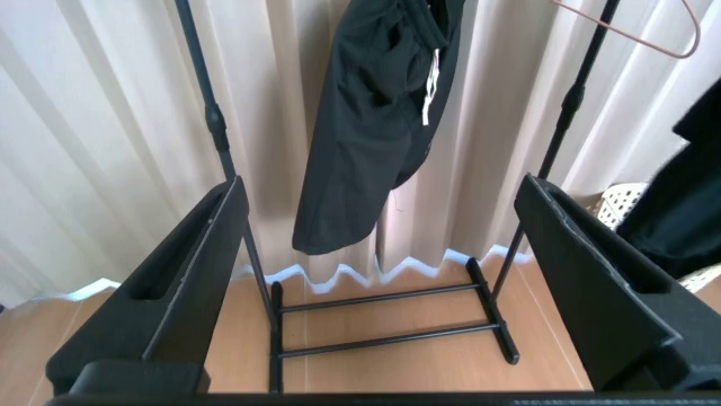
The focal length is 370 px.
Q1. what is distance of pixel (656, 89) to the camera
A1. 0.992 m.

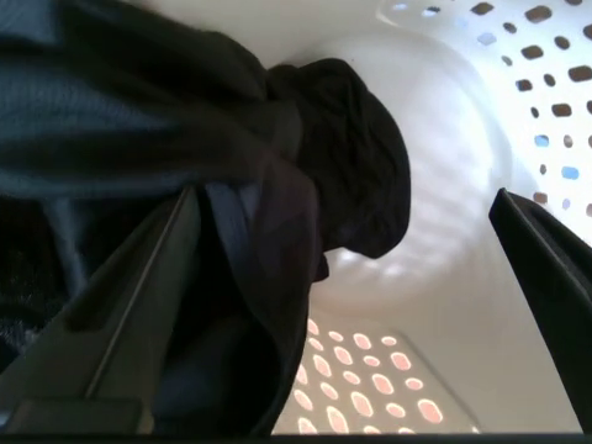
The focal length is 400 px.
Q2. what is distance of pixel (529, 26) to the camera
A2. 0.327 m.

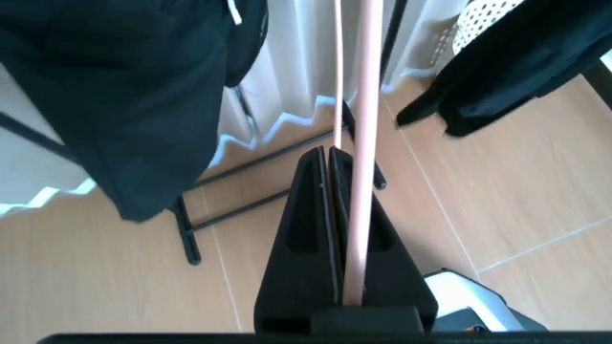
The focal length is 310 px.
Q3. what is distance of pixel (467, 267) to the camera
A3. 1.094 m.

